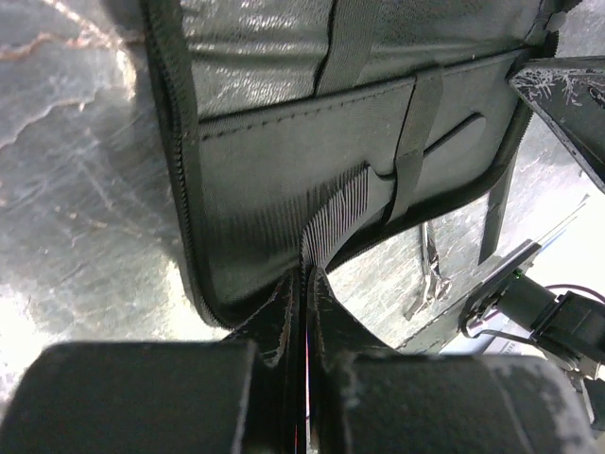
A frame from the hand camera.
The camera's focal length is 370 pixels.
**Question:** what depth is the spot at pixel 323,284 at
**Answer:** Depth: 12.0 cm.

**Question:** So how far away from us is the tapered comb at 333,219 in this picture?
**Answer:** The camera is 15.6 cm from the tapered comb at 333,219.

**Question:** How far from the camera would you say the spot at pixel 44,44 is?
**Answer:** I'd estimate 7.4 cm.

**Question:** Checking: how far is the spot at pixel 582,275 from my camera right now?
**Answer:** Estimated at 72.8 cm.

**Question:** Which one is closer to the lens, the spot at pixel 453,68 or the spot at pixel 68,393, in this image?
**Answer:** The spot at pixel 68,393, I think.

**Question:** Estimate how far from the lens the spot at pixel 439,109 is.
**Answer:** Its depth is about 16.9 cm.

**Question:** Need depth of the spot at pixel 562,218 from the camera.
**Answer:** Depth: 61.1 cm.

